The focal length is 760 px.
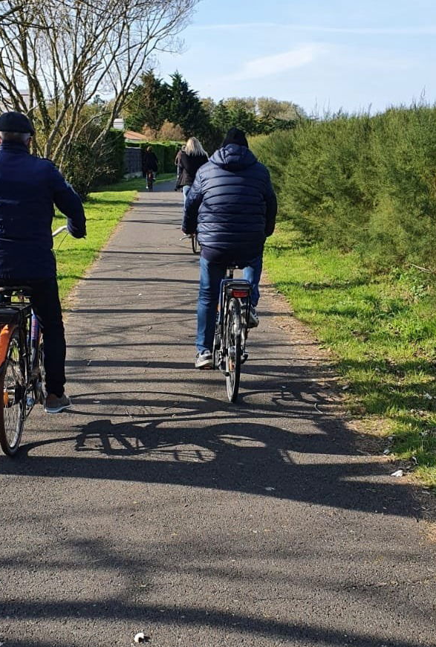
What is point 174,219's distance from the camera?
23290 mm

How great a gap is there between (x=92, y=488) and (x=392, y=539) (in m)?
1.72

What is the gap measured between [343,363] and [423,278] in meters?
3.30

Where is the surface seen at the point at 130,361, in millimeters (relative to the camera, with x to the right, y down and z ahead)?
(-858, 367, 7371)

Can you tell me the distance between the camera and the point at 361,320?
925 cm

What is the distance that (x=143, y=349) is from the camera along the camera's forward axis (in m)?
7.80

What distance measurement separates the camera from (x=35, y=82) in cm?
2300

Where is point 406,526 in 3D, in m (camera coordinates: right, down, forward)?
(1.01, 1.08, 4.07)

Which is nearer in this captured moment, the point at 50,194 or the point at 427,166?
the point at 50,194

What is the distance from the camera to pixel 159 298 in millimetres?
10697

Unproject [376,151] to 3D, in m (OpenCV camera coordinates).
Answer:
(2.29, -2.48, 10.94)

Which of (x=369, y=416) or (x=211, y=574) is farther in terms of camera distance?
(x=369, y=416)

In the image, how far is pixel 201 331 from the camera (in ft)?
22.5

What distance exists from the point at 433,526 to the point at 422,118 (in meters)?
6.65

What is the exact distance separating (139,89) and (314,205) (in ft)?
73.7

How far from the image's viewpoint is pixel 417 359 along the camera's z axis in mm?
7490

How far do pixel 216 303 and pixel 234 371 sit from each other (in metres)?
0.87

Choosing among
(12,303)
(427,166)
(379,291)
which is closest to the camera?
(12,303)

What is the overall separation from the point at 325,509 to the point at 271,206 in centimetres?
312

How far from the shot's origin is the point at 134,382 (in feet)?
21.8

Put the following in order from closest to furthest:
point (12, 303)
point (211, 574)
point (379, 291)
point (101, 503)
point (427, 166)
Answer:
point (211, 574)
point (101, 503)
point (12, 303)
point (427, 166)
point (379, 291)

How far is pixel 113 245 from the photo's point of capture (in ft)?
55.8

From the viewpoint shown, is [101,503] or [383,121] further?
[383,121]
